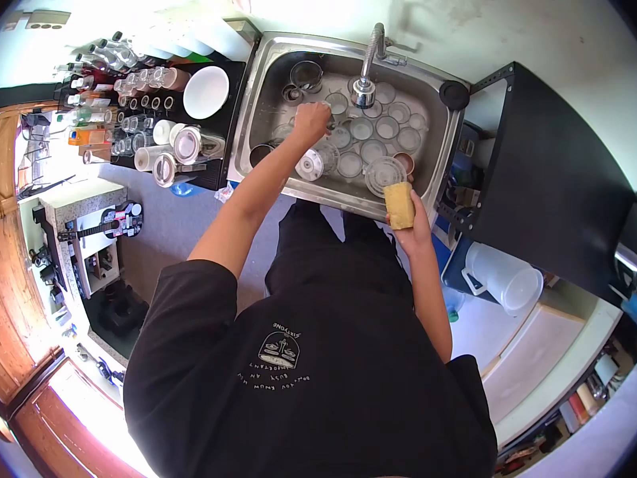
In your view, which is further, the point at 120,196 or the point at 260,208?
the point at 120,196

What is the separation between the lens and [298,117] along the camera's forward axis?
1.672 feet

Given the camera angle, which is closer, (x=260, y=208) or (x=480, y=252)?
(x=260, y=208)

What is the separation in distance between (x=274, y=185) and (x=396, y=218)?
29.7 centimetres

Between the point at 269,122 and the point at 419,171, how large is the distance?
1.717 feet

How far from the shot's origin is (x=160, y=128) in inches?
23.19

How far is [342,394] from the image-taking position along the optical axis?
0.210 metres

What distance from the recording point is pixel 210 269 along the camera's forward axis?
265 millimetres

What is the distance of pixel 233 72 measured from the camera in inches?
21.68

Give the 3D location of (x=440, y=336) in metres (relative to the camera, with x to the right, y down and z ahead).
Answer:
(0.244, 0.194, 0.418)

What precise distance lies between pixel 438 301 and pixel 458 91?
1.848ft

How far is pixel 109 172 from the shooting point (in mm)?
1722

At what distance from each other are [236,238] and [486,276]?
0.634 m

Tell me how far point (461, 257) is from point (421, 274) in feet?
1.071

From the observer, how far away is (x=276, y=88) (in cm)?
69.5

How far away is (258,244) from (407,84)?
142.5cm

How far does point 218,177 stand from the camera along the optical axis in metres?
0.687

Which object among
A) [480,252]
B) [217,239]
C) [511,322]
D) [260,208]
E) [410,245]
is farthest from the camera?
[511,322]

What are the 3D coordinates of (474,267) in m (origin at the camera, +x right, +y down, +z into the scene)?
(0.474, 0.088, 0.633)

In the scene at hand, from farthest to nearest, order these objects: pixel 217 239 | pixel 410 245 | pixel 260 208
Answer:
pixel 410 245
pixel 260 208
pixel 217 239

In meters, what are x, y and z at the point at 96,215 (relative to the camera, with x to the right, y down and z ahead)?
(-1.753, -0.181, 1.334)

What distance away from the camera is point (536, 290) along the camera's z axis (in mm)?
442

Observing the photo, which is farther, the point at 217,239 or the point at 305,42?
the point at 305,42
